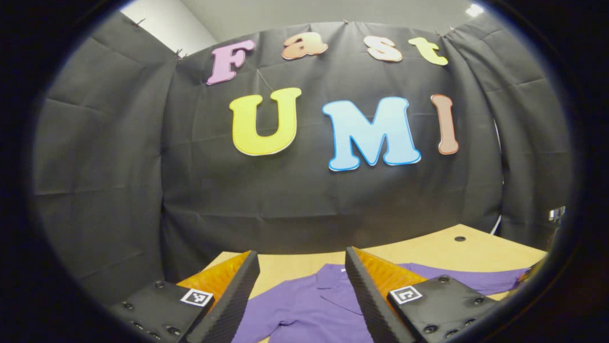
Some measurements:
Looking at point (187, 142) and point (377, 200), the camera sits closer to point (377, 200).
In this image, the depth of point (301, 76) is roughly 82.4 centimetres.
From the lens, point (436, 195) is about 68.4 centimetres away.
The estimated depth of point (369, 209) from the camera is 71.3 centimetres.
The scene depth at point (289, 262) is 63.4 centimetres.
From the lens, point (435, 171) is about 68.0 centimetres away.
